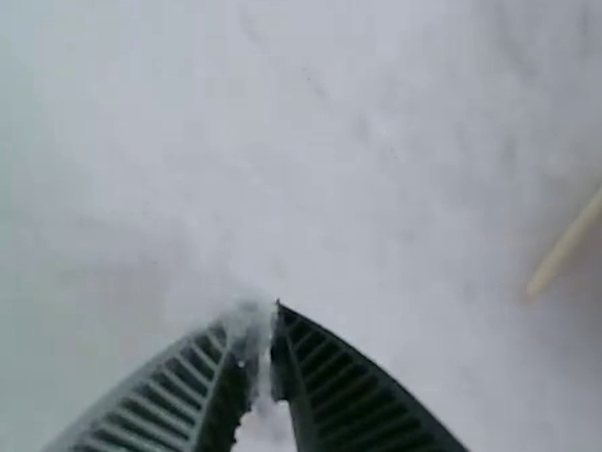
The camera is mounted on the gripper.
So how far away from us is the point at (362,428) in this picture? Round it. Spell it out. ten centimetres
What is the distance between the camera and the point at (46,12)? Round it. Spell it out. twenty-two centimetres
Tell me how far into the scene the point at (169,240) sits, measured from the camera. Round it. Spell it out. twenty centimetres
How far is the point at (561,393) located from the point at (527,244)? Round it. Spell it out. four centimetres
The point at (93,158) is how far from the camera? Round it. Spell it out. twenty-one centimetres
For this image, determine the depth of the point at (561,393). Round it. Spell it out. seventeen centimetres
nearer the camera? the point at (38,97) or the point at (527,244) the point at (527,244)
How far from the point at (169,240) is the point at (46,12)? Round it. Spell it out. ten centimetres
